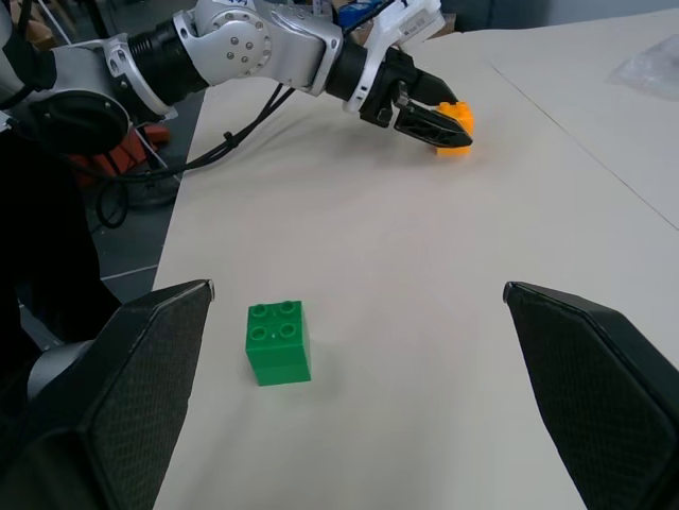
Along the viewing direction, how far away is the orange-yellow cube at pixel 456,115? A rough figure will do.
Roughly 39 centimeters from the viewpoint.
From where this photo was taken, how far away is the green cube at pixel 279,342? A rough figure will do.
The green cube at pixel 279,342 sits about 22 centimeters away.
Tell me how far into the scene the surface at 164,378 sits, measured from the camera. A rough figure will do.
Roughly 7 centimeters.
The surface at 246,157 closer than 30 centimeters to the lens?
No.
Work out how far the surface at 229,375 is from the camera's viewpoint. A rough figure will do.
Close to 25 centimeters.
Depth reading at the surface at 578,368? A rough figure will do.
Depth: 7 centimeters.
